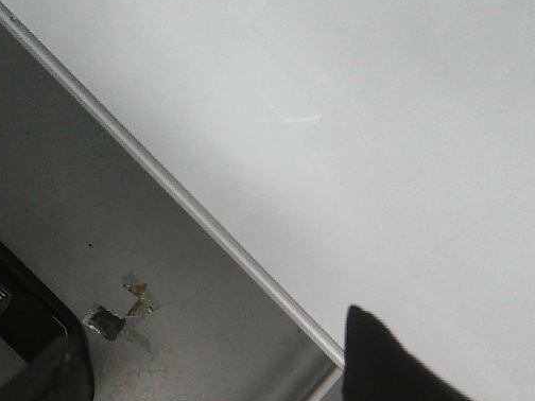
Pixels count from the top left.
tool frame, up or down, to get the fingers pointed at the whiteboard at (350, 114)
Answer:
Up.
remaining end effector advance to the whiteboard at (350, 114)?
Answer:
Approx. 23.4 cm.
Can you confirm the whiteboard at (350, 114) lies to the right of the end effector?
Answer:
Yes
